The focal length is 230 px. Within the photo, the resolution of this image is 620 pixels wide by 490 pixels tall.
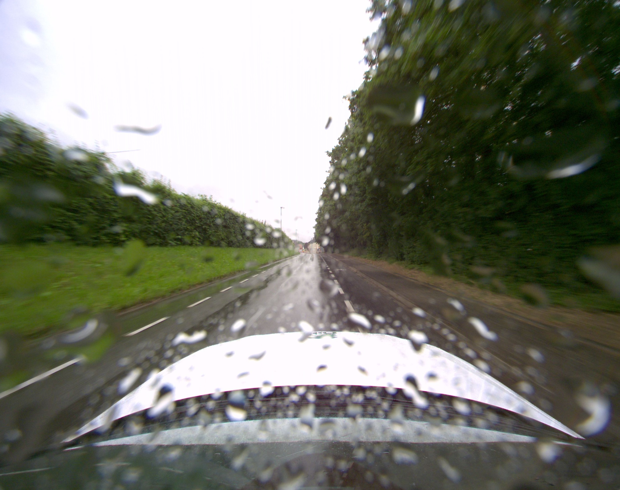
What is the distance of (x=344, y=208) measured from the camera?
87.7 ft

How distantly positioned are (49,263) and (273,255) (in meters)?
25.1

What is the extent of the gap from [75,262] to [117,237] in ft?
9.79

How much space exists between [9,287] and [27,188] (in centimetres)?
338

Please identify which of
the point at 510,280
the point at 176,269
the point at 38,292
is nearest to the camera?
the point at 38,292

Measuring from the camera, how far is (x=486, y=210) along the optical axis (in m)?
5.84

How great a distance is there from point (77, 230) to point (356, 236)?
70.1 feet

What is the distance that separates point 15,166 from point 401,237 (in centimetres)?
1530

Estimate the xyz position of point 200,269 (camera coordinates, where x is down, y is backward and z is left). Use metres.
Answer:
(1.16, -10.68, 5.26)

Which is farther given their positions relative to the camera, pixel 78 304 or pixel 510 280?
pixel 510 280

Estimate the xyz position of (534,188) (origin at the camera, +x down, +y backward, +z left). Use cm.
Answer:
(-117, -500, -474)

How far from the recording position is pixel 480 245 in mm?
6815

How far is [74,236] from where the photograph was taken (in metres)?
7.72

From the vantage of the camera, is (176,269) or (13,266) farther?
(176,269)

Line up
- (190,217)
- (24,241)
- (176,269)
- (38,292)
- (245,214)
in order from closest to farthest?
(38,292) < (24,241) < (176,269) < (190,217) < (245,214)

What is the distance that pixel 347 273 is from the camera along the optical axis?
12.4 metres

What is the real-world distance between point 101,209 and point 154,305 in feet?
15.1

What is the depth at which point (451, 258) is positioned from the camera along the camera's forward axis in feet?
26.6

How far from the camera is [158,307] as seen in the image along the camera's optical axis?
7.11m

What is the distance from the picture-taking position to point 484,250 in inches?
264

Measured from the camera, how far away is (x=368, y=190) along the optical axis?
12510 mm

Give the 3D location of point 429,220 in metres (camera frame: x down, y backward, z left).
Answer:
(-0.91, -9.25, -4.58)
